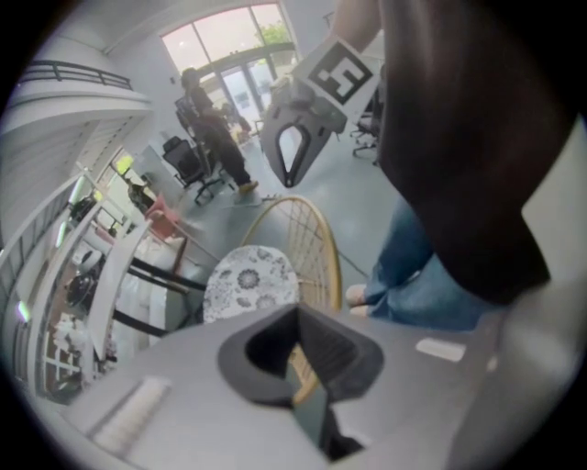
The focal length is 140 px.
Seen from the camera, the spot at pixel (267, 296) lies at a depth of 47 centimetres.
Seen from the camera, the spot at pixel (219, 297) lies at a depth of 50 centimetres.
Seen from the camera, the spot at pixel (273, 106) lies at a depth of 13 centimetres.
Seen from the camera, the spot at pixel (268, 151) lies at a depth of 17 centimetres.
